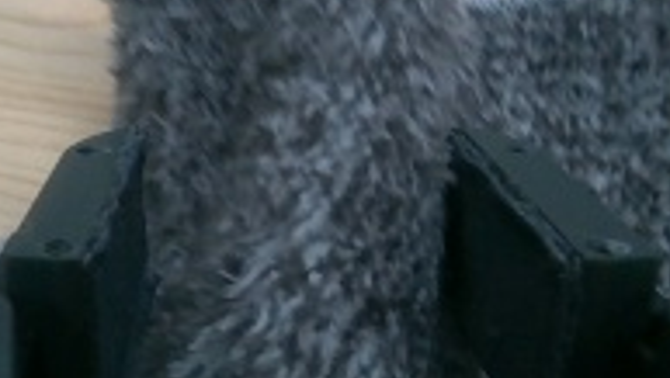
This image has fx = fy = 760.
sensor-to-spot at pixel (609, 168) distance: 132 mm.
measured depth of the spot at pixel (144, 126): 116 mm.
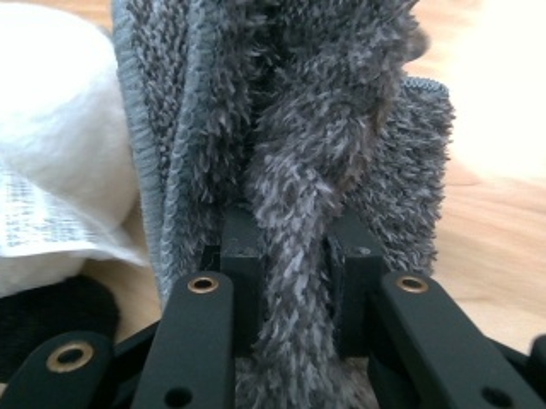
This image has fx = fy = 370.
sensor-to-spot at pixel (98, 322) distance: 168 mm.
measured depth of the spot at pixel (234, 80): 84 mm.
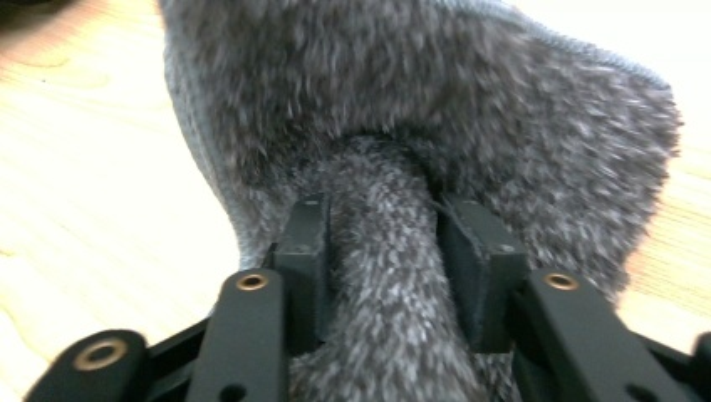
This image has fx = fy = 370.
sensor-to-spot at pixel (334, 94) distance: 87 mm.
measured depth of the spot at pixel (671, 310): 113 mm.
